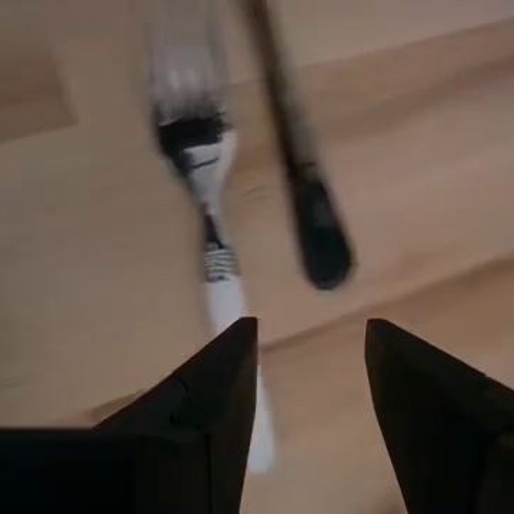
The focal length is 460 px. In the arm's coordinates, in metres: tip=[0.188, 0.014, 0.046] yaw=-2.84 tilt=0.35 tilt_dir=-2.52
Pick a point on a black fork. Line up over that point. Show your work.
Black fork: at (296, 170)
Spot straight below the gripper: (249, 277)
Error right in the image ≈ 0.016 m
Error up in the image ≈ 0.037 m
Image right, in the arm's axes = (cos(yaw), sin(yaw)) = (cos(-2.84), sin(-2.84)) = (-0.955, -0.297)
Image up, in the arm's axes = (-sin(yaw), cos(yaw)) = (0.297, -0.955)
Move = error right × image right + error up × image up = 0.016 × (-0.955, -0.297) + 0.037 × (0.297, -0.955) = (-0.004, -0.040) m
New position = tip + move = (0.188, 0.014) + (-0.004, -0.040) = (0.184, -0.026) m
Distance to move = √((-0.004)² + (-0.040)²) = 0.040 m
Already lined up (within 0.02 m)? 0.040 ≥ 0.02, so no
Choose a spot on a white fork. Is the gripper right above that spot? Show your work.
White fork: at (209, 227)
Spot straight below the gripper: (249, 277)
Error right in the image ≈ -0.014 m
Error up in the image ≈ 0.019 m
Image right, in the arm's axes = (cos(yaw), sin(yaw)) = (cos(-2.84), sin(-2.84)) = (-0.955, -0.297)
Image up, in the arm's axes = (-sin(yaw), cos(yaw)) = (0.297, -0.955)
Move = error right × image right + error up × image up = -0.014 × (-0.955, -0.297) + 0.019 × (0.297, -0.955) = (0.019, -0.014) m
New position = tip + move = (0.188, 0.014) + (0.019, -0.014) = (0.207, 0.000) m
Distance to move = √(0.019² + (-0.014)²) = 0.024 m
Lined up (within 0.02 m)? 0.024 ≥ 0.02, so no
